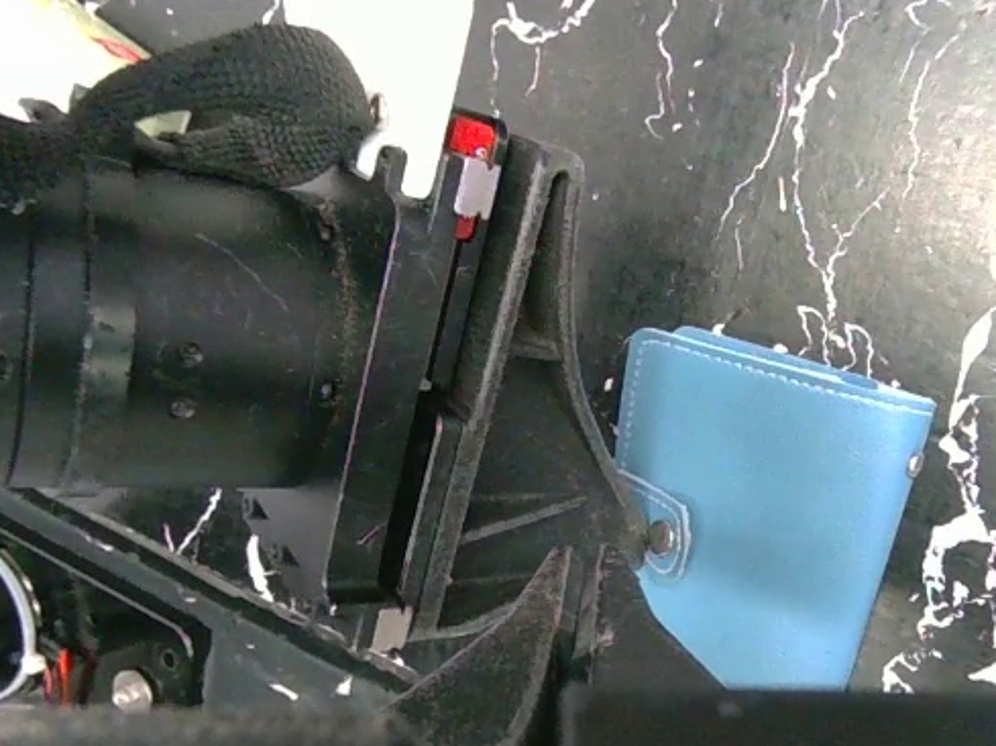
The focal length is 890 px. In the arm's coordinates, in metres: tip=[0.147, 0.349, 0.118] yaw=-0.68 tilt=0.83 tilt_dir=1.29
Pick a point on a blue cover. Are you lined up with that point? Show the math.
Blue cover: pixel (770, 443)
Going straight down, the gripper lands at: (727, 491)
Gap right in the picture ≈ 0.011 m
Gap up in the picture ≈ 0.013 m
Picture right, in the arm's axes = (cos(yaw), sin(yaw)) = (cos(-0.68), sin(-0.68)) = (0.778, -0.629)
Picture up, in the arm's axes = (-sin(yaw), cos(yaw)) = (0.629, 0.778)
Move = gap right · picture right + gap up · picture up = 0.011 · (0.778, -0.629) + 0.013 · (0.629, 0.778) = (0.017, 0.003) m
New position = tip + move = (0.147, 0.349) + (0.017, 0.003) = (0.164, 0.352) m
Length of the move = √(0.017² + 0.003²) = 0.017 m
Lined up (within 0.02 m)? 0.017 < 0.02, so yes
